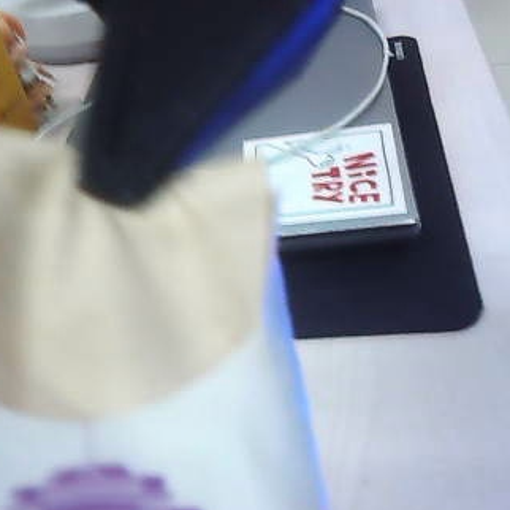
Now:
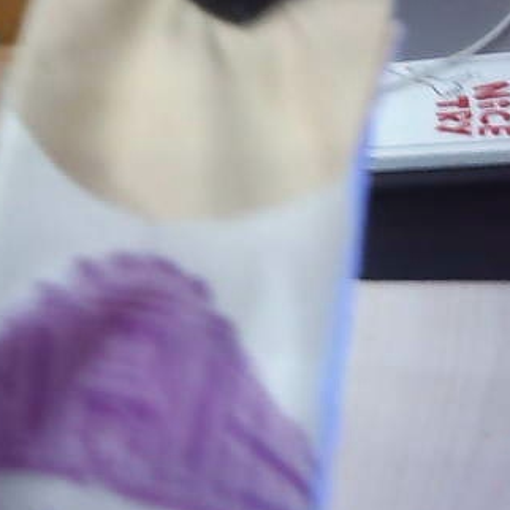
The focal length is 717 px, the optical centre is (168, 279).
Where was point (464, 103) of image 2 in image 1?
[336, 173]
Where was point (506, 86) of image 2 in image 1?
[372, 156]
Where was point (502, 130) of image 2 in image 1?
[370, 197]
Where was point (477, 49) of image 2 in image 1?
[346, 123]
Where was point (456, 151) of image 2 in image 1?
[330, 218]
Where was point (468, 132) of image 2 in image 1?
[340, 200]
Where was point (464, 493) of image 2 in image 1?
out of view
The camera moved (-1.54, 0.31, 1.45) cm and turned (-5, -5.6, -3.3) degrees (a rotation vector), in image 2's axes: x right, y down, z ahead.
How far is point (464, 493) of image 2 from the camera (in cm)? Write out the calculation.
Same point in image 1: out of view, so can't triangulate
Depth ≈ 25.8 cm
